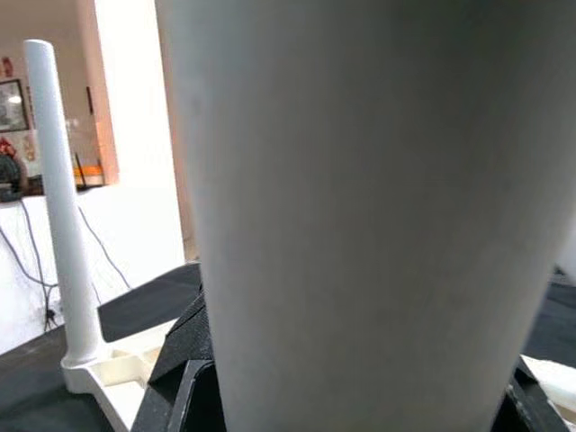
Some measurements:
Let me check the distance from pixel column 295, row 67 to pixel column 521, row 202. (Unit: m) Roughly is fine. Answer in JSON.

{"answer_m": 0.03}

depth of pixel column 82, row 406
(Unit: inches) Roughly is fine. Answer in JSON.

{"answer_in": 16}

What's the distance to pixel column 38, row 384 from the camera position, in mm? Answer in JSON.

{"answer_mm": 451}

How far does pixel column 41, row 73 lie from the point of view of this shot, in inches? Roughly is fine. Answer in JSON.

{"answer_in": 15}

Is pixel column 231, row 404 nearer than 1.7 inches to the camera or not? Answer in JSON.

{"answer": false}

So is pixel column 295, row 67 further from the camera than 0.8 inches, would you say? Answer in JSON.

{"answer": true}

